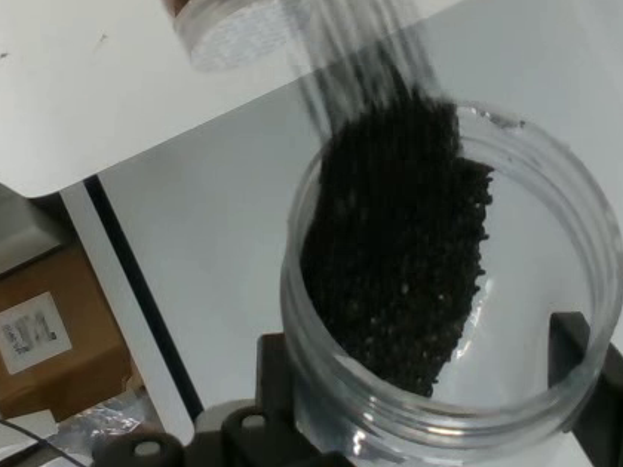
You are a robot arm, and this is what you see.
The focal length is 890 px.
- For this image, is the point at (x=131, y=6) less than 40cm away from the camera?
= nope
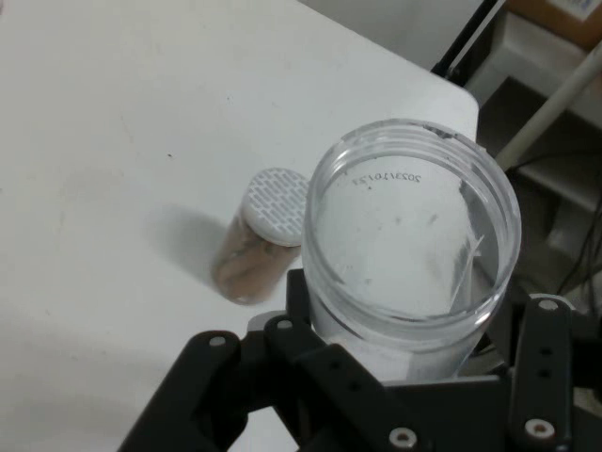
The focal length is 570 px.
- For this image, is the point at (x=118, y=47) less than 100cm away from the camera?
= yep
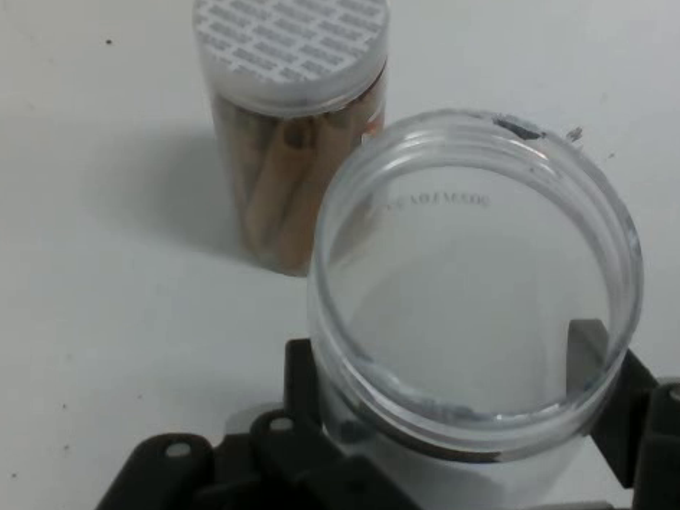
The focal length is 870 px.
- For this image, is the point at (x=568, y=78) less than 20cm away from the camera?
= nope
